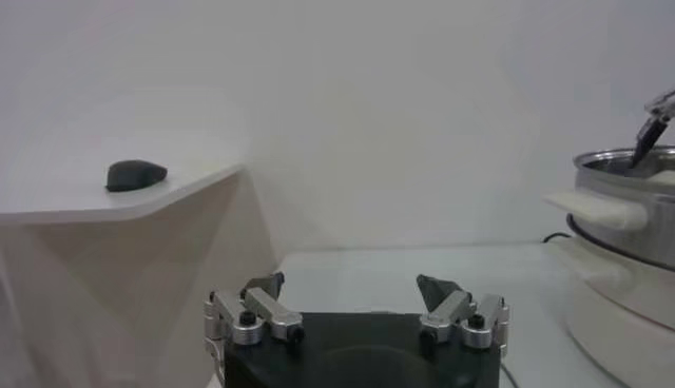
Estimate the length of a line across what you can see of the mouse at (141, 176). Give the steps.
Real size ≈ 8.3 cm
Endpoints: (108, 176), (166, 176)
Size in pixels = 166 - 108 = 58 px
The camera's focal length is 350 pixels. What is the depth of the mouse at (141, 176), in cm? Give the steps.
Distance = focal length * real size / size in pixels = 350 * 8.3 / 58 = 50.1 cm
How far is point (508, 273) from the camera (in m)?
0.607
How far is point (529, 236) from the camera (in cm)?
72.6
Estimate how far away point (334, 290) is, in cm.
59.9
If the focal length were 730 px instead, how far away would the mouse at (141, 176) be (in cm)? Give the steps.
Distance = focal length * real size / size in pixels = 730 * 8.3 / 58 = 104.5 cm
